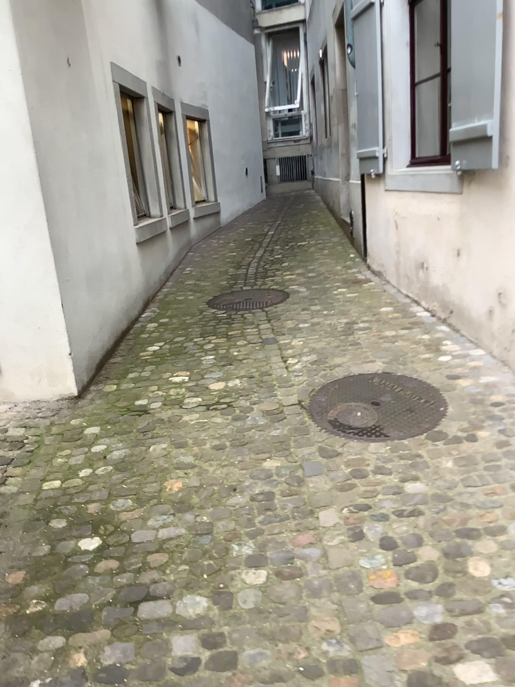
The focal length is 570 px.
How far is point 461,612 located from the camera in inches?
70.1

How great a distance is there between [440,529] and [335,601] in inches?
20.2

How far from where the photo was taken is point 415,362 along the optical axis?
3486 mm

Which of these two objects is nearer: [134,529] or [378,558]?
[378,558]

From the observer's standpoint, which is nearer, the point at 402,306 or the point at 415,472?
the point at 415,472

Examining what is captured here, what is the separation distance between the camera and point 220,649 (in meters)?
1.75

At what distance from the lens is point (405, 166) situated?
14.9ft

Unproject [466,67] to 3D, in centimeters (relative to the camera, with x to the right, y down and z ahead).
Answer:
(121, -155, 328)

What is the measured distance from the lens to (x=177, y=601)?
76.5 inches

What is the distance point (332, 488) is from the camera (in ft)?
7.96

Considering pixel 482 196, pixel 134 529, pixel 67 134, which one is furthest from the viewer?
pixel 67 134

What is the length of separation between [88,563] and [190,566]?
0.40 metres

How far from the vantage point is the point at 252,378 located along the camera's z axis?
3500 mm

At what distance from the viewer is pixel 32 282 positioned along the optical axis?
3398 millimetres

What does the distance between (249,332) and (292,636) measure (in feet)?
8.68

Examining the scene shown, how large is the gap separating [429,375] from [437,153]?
1.77 metres

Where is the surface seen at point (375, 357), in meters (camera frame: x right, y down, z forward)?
(0.76, 0.13, 3.62)

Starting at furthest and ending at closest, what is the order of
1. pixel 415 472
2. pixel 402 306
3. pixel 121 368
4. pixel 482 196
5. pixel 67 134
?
1. pixel 402 306
2. pixel 121 368
3. pixel 67 134
4. pixel 482 196
5. pixel 415 472

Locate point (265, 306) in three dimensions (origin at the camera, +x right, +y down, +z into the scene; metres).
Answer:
(0.08, -0.25, 4.78)

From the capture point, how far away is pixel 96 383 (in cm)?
371

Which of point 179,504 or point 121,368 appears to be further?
point 121,368

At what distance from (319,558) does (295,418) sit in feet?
3.34

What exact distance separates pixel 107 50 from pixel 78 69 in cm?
104
